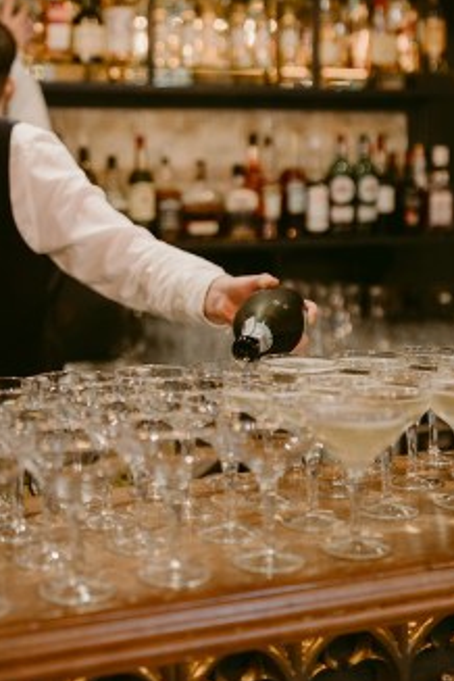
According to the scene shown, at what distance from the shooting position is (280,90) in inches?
177

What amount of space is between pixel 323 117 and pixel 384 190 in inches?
16.0

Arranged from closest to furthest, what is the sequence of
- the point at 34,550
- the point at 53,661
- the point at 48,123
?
the point at 53,661, the point at 34,550, the point at 48,123

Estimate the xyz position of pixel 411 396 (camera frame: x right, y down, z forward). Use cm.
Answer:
(25, 8, 171)

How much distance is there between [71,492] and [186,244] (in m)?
2.94

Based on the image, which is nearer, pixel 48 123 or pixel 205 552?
pixel 205 552

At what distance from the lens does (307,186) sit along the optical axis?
4823 mm

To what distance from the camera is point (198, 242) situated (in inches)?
175

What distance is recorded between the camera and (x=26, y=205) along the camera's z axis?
3.03 meters

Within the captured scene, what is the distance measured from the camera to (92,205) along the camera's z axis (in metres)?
2.98

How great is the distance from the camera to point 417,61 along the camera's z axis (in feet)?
16.1

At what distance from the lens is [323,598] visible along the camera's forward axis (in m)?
1.50

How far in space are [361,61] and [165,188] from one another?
941mm

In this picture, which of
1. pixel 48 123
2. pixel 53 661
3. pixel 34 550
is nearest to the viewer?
pixel 53 661

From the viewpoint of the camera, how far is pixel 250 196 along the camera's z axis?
15.3 feet

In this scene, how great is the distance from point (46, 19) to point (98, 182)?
0.64 m

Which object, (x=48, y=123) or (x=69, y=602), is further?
(x=48, y=123)

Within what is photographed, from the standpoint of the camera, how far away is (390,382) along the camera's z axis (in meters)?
1.84

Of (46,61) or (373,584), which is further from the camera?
(46,61)

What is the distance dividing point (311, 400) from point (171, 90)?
2862mm

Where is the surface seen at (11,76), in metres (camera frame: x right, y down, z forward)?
(-0.71, -0.87, 3.98)

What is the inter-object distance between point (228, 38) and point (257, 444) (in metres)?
3.15

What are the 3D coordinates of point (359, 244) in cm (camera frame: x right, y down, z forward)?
(52, -37, 481)
